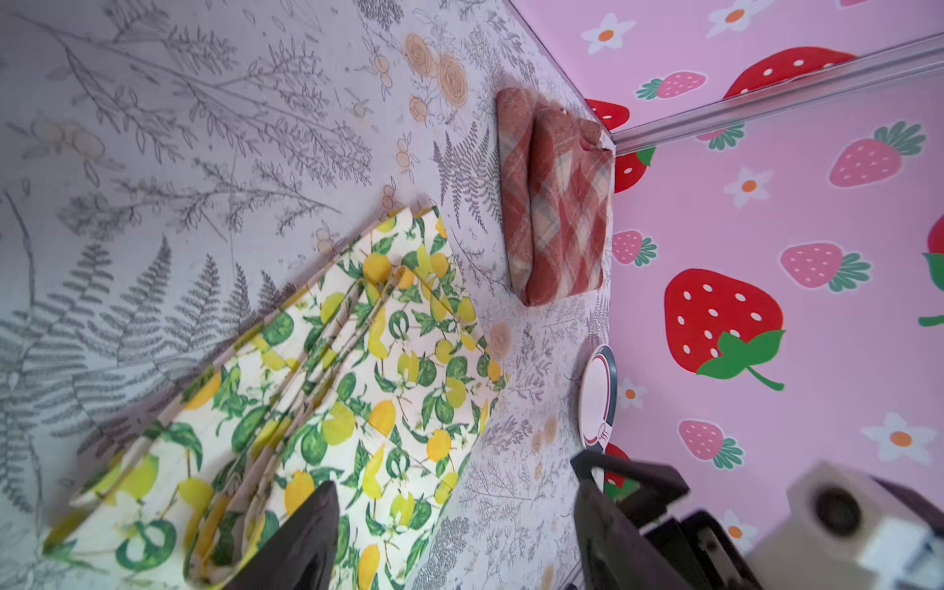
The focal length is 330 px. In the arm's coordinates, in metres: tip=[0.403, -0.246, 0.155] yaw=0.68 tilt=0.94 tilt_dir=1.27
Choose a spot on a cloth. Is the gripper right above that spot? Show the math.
Cloth: pixel (555, 161)
Where the gripper would land: (271, 409)
Error right in the image ≈ 0.276 m
Error up in the image ≈ 0.206 m
Image right, in the arm's axes = (cos(yaw), sin(yaw)) = (cos(0.68), sin(0.68)) = (0.778, 0.629)
Image up, in the arm's axes = (-sin(yaw), cos(yaw)) = (-0.629, 0.778)
Move = error right × image right + error up × image up = 0.276 × (0.778, 0.629) + 0.206 × (-0.629, 0.778) = (0.085, 0.334) m
New position = tip + move = (0.403, -0.246) + (0.085, 0.334) = (0.488, 0.088) m
Length of the move = √(0.085² + 0.334²) = 0.345 m
Lined up (within 0.02 m)? 0.345 ≥ 0.02, so no
